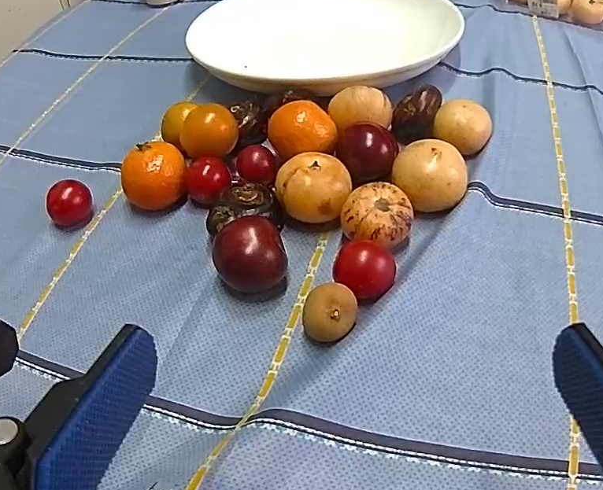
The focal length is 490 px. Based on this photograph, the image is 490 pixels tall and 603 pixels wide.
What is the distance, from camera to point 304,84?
0.334 metres

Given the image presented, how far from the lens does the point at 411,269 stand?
0.822 ft

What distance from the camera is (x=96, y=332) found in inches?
10.15

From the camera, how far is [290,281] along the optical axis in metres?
0.269

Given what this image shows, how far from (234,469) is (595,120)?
360mm

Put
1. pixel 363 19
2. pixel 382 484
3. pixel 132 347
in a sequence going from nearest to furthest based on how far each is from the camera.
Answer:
pixel 132 347
pixel 382 484
pixel 363 19

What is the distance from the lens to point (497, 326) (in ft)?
0.766

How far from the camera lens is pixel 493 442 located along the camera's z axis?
193 millimetres

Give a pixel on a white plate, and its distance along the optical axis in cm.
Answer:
[326,43], 43.6 cm

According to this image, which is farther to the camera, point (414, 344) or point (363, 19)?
point (363, 19)

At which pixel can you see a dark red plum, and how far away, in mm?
(249, 256), 243 mm

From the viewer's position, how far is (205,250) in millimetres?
291

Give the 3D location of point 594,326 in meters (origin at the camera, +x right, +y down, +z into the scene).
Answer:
(0.154, 0.047, 0.222)

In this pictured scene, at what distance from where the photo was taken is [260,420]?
0.660ft

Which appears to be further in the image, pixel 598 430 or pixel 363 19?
pixel 363 19

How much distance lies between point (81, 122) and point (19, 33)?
1.295m

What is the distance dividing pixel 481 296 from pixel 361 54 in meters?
0.265

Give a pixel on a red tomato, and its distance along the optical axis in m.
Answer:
(365,269), 0.241 m

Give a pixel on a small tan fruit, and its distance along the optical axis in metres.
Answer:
[331, 312], 0.224 metres

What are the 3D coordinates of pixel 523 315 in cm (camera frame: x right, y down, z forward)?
(11.6, 3.9, 23.5)
